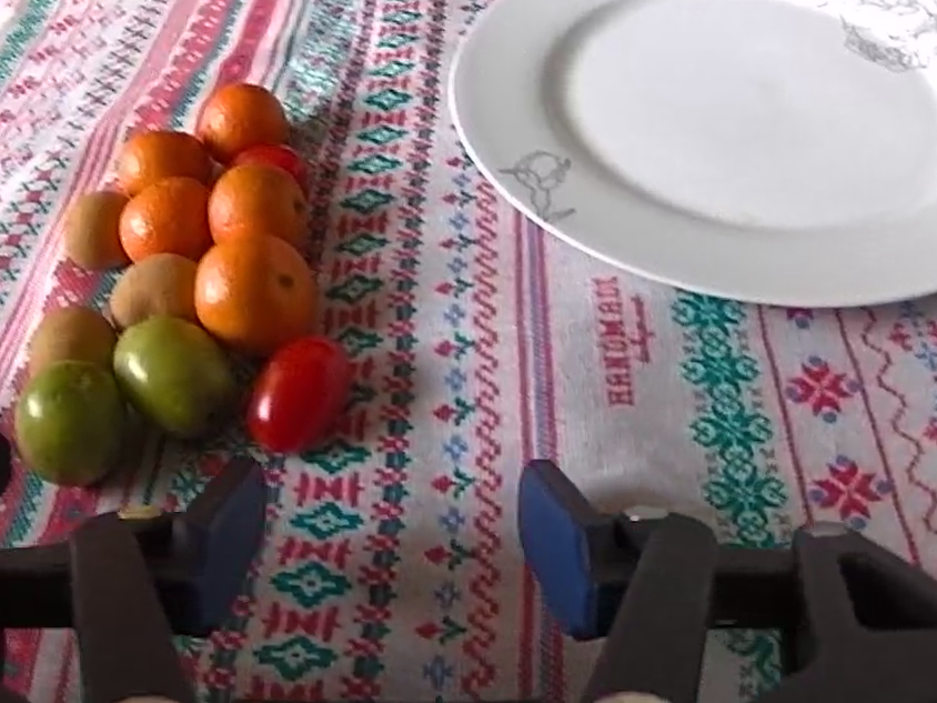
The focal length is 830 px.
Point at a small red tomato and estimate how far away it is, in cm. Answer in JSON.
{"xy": [303, 384], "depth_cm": 19.2}
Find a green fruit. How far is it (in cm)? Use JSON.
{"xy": [174, 374], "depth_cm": 19.6}
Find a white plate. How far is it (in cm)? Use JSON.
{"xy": [754, 118], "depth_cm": 24.1}
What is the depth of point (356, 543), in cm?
17.4
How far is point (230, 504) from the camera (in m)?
0.112
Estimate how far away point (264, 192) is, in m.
0.231
